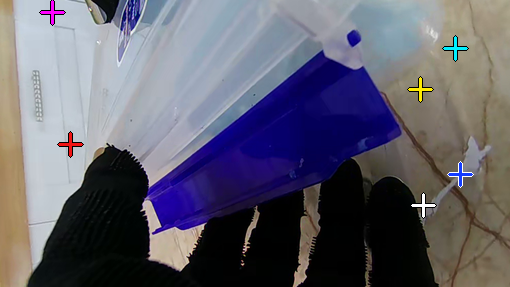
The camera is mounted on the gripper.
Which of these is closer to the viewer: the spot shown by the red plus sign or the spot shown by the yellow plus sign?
spot shown by the yellow plus sign
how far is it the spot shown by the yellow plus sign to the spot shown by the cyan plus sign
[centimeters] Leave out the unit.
1.8
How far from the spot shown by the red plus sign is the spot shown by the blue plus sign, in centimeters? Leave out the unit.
45.3
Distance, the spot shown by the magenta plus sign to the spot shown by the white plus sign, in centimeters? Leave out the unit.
55.7
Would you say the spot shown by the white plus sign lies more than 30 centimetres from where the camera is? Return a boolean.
false
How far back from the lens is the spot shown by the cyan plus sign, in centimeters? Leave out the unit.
10.5
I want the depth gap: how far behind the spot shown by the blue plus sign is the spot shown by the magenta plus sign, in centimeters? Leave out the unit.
33.7
